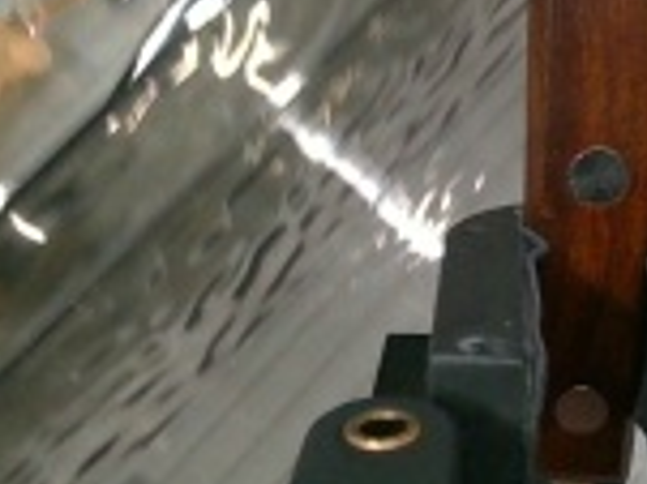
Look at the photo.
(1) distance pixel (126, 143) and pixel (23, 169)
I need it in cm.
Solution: 9 cm
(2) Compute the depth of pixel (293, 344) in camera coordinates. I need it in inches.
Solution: 9 in
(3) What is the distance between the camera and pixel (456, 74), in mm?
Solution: 232 mm
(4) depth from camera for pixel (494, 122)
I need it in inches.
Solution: 9 in
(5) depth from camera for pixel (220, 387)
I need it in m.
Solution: 0.23 m
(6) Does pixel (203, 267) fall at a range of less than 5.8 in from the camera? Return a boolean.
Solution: false
